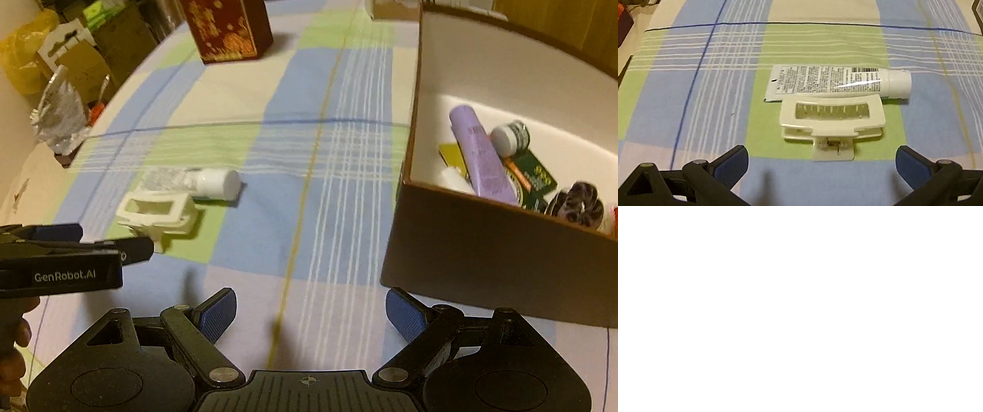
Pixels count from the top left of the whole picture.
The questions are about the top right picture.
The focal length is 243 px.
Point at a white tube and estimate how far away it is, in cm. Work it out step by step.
Location: (839, 84)
Opposite edges: (767, 83), (911, 80)
Span in the image = √((911 - 767)² + (83 - 80)²) = 144 px
Real span ≈ 14.5 cm
Distance = focal length × real span / span in the image = 243 × 14.5 / 144 = 24.5 cm
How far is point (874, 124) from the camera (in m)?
0.195
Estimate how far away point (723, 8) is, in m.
0.319
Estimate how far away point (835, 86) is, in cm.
22.7
